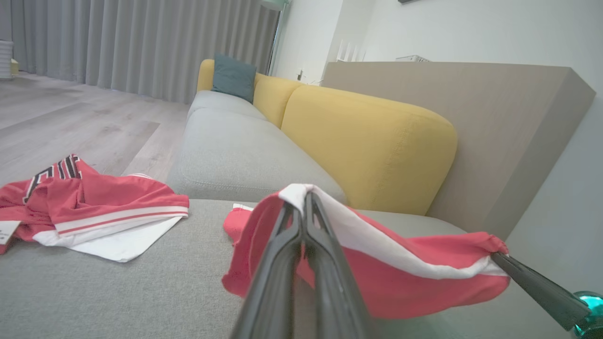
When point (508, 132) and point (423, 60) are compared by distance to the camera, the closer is point (508, 132).
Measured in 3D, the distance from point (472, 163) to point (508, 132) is 5.4 inches.
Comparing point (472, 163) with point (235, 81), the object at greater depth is point (235, 81).
